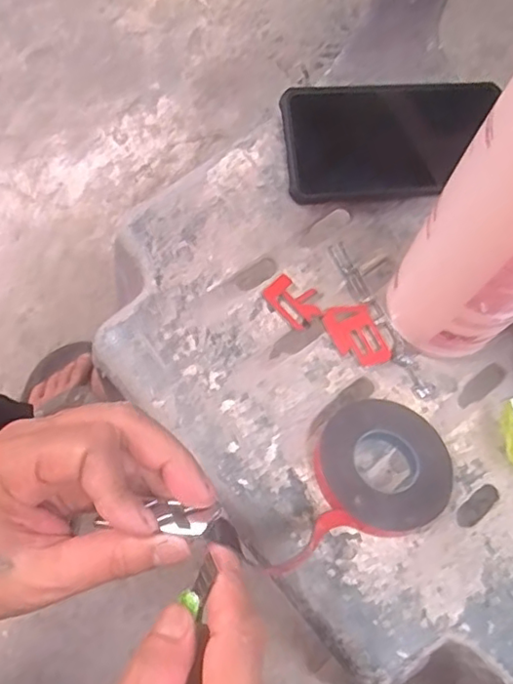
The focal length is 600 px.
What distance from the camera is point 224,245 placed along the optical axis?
0.403 meters

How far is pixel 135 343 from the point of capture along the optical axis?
0.371 meters

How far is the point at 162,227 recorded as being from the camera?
396 mm

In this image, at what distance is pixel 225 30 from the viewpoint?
96.9 centimetres

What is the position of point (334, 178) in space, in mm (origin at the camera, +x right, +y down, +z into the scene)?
(55, -116, 427)

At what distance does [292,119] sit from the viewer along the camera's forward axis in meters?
0.424

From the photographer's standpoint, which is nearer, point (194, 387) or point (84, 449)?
point (84, 449)

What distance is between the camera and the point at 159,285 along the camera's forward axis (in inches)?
15.13

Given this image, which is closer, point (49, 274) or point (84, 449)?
point (84, 449)

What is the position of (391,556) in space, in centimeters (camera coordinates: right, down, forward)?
(7.8, 12.3, 34.2)

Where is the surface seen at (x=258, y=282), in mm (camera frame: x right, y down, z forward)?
(2, -40, 407)

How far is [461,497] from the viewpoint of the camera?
367mm

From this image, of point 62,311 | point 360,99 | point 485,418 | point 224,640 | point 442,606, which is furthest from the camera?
point 62,311

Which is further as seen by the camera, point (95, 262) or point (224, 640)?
point (95, 262)

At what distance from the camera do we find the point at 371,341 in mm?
409

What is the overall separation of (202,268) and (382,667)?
257 millimetres

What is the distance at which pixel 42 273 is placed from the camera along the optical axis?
2.639ft

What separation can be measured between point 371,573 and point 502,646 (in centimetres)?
7.8

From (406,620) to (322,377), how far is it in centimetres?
15.1

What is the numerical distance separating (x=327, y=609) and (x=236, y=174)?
284mm

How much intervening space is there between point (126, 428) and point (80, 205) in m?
0.663

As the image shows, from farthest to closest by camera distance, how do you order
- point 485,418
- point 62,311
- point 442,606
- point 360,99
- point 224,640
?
point 62,311 → point 360,99 → point 485,418 → point 442,606 → point 224,640

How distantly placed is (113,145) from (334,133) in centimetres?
54.0
